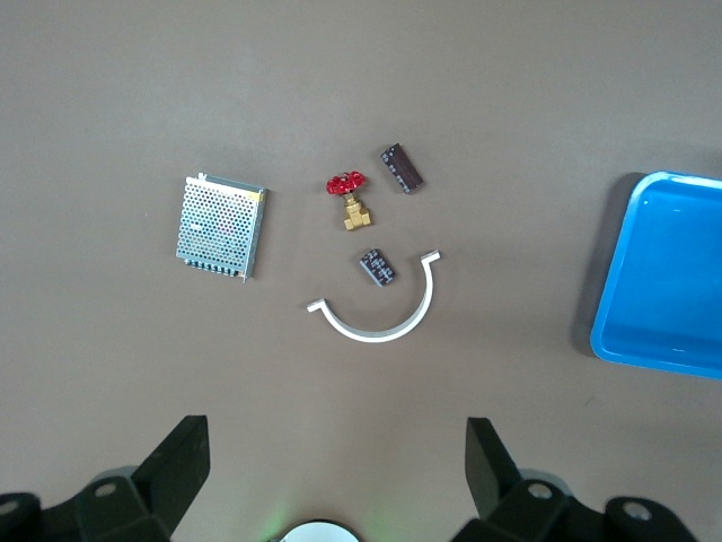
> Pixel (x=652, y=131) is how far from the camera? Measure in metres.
0.573
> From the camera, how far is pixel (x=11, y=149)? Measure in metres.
0.608
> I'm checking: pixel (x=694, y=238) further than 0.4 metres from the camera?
Yes.
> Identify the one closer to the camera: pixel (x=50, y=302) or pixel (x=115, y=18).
pixel (x=115, y=18)
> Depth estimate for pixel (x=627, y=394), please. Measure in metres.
0.652
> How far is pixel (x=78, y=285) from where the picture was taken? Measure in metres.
0.646
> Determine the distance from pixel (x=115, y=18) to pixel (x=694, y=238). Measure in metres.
0.833
